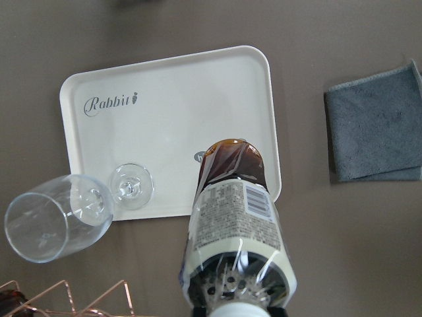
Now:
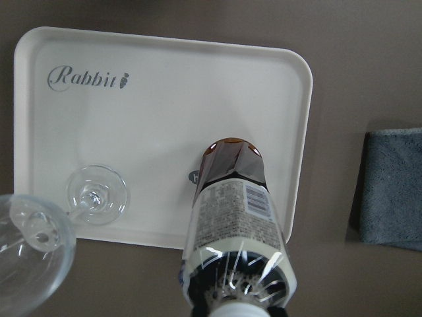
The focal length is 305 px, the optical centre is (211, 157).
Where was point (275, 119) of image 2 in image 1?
[249, 99]
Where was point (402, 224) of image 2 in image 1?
[372, 159]
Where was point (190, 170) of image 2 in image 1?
[194, 153]
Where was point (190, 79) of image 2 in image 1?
[180, 85]
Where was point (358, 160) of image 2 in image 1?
[323, 115]
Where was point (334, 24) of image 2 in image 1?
[276, 17]
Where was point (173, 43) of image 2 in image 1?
[163, 62]
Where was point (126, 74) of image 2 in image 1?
[135, 93]
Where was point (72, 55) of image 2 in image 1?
[97, 88]
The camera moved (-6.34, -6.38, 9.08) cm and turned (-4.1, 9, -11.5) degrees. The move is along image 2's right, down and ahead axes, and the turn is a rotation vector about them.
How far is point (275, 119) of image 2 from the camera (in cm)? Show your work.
Match in image 1: (249, 99)
Lens distortion: small
With the camera's turn undone = (249, 99) rotated by (4.1, -9, 11.5) degrees = (214, 81)
Disparity in x = 214 − 275 = -61 px
Pixels from centre = 214 − 211 = 3 px
Depth = (focal length × move right − pixels from centre × move ahead) / disparity = (305 × (-6.34) − 3 × 9.08) / (-61) = (-1933.7 − 27.24) / (-61) = -1960.94 / (-61) = 32.1 cm
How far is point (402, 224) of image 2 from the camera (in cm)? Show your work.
Match in image 1: (372, 159)
Lens distortion: small
With the camera's turn undone = (372, 159) rotated by (4.1, -9, 11.5) degrees = (314, 163)
Disparity in x = 314 − 402 = -88 px
Pixels from centre = 314 − 211 = 103 px
Depth = (focal length × move right − pixels from centre × move ahead) / disparity = (305 × (-6.34) − 103 × 9.08) / (-88) = (-1933.7 − 935.24) / (-88) = -2868.94 / (-88) = 32.6 cm
